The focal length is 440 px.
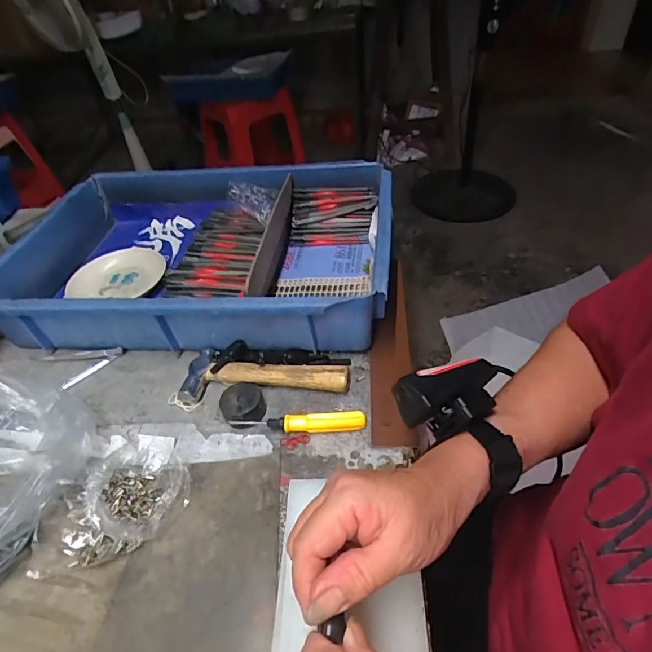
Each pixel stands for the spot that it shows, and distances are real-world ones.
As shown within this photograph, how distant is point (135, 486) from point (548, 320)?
0.930 meters

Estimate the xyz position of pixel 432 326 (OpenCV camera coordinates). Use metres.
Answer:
(0.329, 0.001, 1.364)

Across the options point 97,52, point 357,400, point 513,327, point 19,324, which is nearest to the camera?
point 357,400

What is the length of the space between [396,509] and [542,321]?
89.7 centimetres

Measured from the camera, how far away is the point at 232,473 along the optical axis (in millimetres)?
363

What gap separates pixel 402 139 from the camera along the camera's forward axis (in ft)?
8.572

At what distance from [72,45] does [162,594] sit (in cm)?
222.1

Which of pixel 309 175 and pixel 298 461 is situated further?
pixel 309 175

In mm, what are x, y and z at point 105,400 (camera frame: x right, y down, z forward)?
(-220, 74, 441)

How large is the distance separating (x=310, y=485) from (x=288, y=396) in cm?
10.0

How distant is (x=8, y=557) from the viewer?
31.4 cm

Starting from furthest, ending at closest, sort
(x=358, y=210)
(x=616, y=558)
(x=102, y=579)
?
1. (x=358, y=210)
2. (x=102, y=579)
3. (x=616, y=558)

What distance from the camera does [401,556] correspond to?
22.7cm

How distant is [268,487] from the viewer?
0.351m

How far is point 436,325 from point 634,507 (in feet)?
3.893

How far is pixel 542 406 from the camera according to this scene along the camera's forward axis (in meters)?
0.307

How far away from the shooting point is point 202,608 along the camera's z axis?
0.960 feet

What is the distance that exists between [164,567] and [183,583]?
0.019m

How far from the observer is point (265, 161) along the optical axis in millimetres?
2159

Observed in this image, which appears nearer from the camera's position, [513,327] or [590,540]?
[590,540]

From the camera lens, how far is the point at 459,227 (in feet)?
5.913

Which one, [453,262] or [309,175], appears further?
[453,262]

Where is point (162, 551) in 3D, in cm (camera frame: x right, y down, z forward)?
(-11.9, 16.4, 32.2)
